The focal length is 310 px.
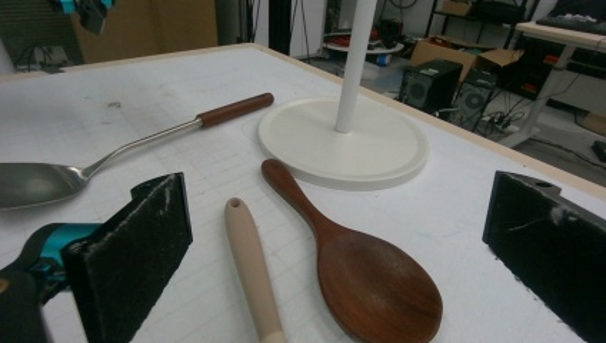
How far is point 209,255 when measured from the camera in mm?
234

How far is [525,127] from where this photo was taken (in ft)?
5.509

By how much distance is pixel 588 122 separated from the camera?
194.4cm

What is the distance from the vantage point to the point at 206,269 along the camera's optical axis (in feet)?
0.736

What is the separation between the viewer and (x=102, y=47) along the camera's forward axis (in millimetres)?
1621

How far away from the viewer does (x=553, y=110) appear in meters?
2.184

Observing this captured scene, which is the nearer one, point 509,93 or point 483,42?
point 509,93

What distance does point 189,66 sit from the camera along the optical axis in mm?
584

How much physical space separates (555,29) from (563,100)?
0.514m

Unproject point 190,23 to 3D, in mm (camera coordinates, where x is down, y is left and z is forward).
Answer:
(-858, 657, 1801)

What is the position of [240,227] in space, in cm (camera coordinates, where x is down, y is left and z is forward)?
(4.4, 4.8, 23.8)

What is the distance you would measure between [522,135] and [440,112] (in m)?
0.498

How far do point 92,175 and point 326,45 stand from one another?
268.4 centimetres

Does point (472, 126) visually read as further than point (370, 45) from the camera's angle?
No

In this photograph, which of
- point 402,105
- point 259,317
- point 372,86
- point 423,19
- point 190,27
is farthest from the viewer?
point 423,19

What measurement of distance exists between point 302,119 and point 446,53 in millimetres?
2272

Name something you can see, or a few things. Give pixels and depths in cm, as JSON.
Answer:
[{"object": "pale wooden handle", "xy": [249, 269], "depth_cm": 20.9}, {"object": "dark wooden spoon", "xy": [358, 272], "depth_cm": 21.2}]

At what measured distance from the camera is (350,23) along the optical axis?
9.466 feet
